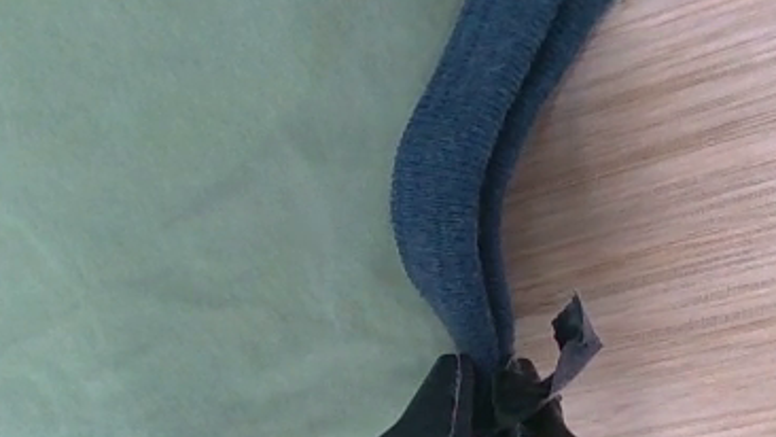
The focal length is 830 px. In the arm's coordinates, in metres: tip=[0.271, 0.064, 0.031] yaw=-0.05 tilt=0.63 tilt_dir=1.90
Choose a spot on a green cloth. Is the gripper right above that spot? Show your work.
Green cloth: at (132, 37)
Spot straight below the gripper: (513, 341)
Error right in the picture ≈ -0.079 m
Error up in the picture ≈ 0.059 m
Picture right, in the arm's axes = (cos(yaw), sin(yaw)) = (cos(-0.05), sin(-0.05)) = (0.999, -0.050)
Picture up, in the arm's axes = (-sin(yaw), cos(yaw)) = (0.050, 0.999)
Move = error right * picture right + error up * picture up = -0.079 * (0.999, -0.050) + 0.059 * (0.050, 0.999) = (-0.076, 0.063) m
New position = tip + move = (0.271, 0.064) + (-0.076, 0.063) = (0.195, 0.127) m
Distance to move = sqrt((-0.076)^2 + 0.063^2) = 0.099 m
Lined up (within 0.02 m)? 0.099 >= 0.02, so no
